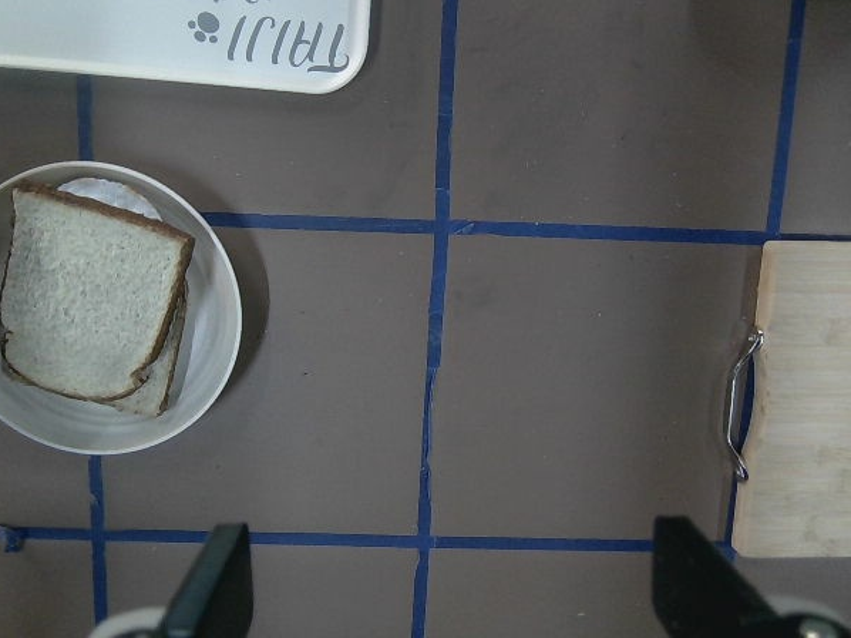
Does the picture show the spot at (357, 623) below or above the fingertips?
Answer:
Below.
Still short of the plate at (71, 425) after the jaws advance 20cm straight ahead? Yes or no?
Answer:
Yes.
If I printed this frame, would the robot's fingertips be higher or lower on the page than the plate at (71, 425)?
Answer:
Lower.
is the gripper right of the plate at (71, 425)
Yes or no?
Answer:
Yes.
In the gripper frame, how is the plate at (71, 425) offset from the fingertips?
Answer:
Left 24.5cm, down 6.8cm, forward 30.3cm.
